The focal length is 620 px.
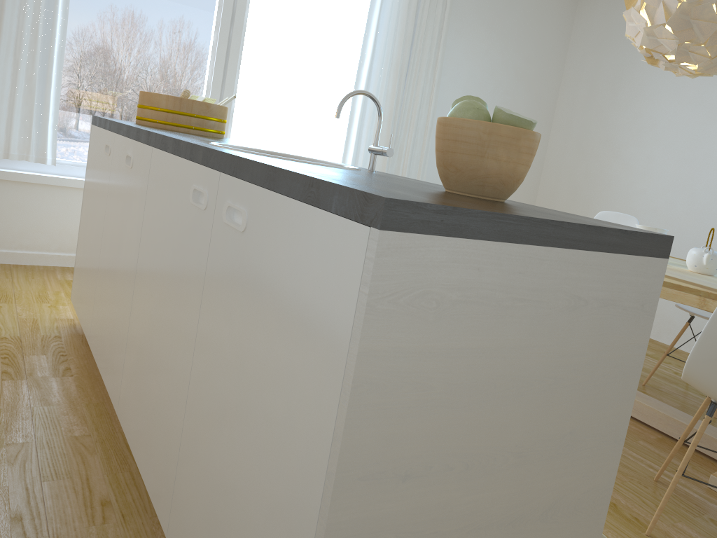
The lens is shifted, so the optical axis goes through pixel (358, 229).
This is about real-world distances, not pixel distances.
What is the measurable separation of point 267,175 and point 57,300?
2.53 m

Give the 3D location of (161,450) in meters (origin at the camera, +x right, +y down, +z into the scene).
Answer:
(-0.46, 0.51, 1.44)

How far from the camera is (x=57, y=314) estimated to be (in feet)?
9.57

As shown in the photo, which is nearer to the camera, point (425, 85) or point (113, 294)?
point (113, 294)

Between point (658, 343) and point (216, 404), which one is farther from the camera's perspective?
point (658, 343)

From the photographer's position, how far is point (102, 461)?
5.83ft

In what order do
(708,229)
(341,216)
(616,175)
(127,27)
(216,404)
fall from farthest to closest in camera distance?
(616,175) > (708,229) > (127,27) > (216,404) > (341,216)

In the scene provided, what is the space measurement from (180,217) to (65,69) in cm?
272

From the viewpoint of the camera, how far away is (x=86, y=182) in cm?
274

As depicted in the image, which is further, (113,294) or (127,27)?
(127,27)

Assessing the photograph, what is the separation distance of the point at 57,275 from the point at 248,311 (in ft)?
9.63

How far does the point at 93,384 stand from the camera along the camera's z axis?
2261mm

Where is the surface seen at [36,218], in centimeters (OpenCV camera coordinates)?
(-190, -6, 365)

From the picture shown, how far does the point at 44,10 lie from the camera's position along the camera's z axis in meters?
3.44

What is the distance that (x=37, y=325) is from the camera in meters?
2.74

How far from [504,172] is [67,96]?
10.9 feet

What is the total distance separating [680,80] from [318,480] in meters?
4.78

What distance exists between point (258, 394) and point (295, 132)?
363cm

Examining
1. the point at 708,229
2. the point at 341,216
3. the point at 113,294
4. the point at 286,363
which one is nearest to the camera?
the point at 341,216

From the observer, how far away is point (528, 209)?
1.10m

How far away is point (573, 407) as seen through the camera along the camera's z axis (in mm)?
1009

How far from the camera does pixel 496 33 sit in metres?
5.12

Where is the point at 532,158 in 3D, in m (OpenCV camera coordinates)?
(0.33, -0.14, 1.19)
